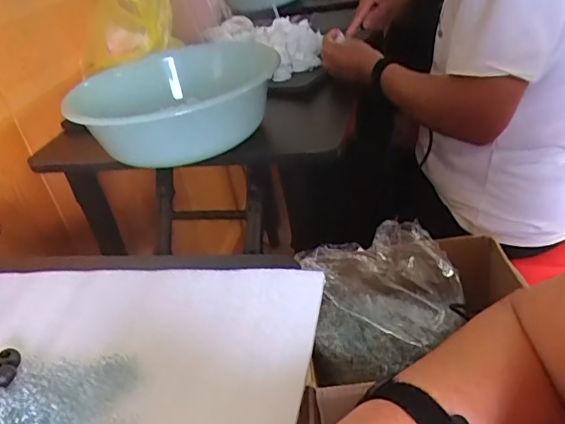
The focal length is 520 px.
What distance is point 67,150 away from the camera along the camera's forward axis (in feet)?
2.863

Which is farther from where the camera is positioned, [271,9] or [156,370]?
[271,9]

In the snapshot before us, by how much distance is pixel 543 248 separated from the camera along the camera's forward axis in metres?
0.841

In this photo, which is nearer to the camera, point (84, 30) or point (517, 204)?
point (517, 204)

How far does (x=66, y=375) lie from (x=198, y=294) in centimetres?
11.5

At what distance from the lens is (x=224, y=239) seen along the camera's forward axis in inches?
54.34

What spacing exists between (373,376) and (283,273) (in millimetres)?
295

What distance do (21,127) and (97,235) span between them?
8.00 inches

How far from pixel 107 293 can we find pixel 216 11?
0.889m

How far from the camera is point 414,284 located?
68.6cm

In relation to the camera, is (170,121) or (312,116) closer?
(170,121)

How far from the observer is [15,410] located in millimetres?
363

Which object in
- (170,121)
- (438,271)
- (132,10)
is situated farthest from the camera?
(132,10)

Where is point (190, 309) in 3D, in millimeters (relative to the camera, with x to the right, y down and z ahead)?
(-75, 80, 425)

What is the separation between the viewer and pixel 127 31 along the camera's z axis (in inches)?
33.29

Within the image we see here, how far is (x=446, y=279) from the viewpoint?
2.245ft

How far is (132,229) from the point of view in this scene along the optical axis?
1.146 m

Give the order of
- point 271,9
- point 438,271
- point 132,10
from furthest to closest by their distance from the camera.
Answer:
point 271,9 > point 132,10 > point 438,271

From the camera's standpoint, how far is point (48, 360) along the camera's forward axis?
1.346 ft

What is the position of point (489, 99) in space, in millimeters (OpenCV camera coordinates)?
(253, -137, 636)

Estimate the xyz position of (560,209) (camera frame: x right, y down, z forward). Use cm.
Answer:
(41.7, -0.4, 78.2)

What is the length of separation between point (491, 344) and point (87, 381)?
0.282m

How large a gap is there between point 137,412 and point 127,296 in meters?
0.121
